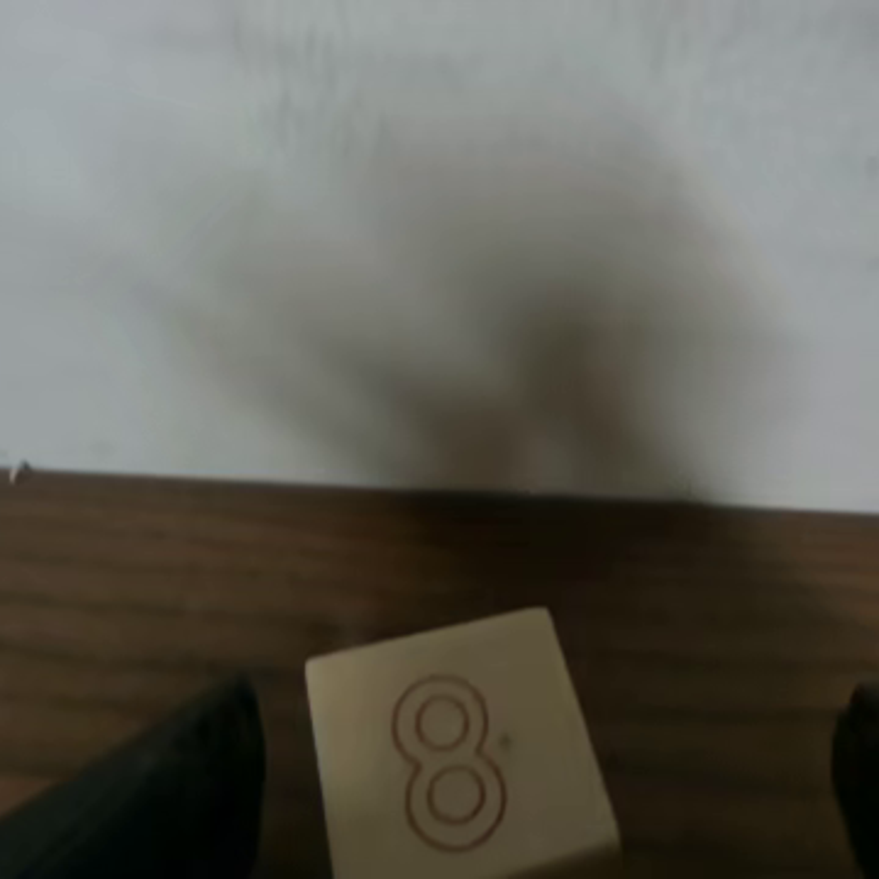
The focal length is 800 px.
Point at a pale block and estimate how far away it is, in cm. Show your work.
Pixel: (452, 741)
Edges: (323, 781), (587, 733)
Size in the image = sqrt((587 - 323)^2 + (781 - 733)^2) = 268 px
True size ≈ 3.0 cm
Distance from the camera = focal length * true size / size in the image = 800 * 3.0 / 268 = 9.0 cm
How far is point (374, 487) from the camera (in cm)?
14.6
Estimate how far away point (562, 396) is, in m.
0.127
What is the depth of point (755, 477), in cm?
14.5
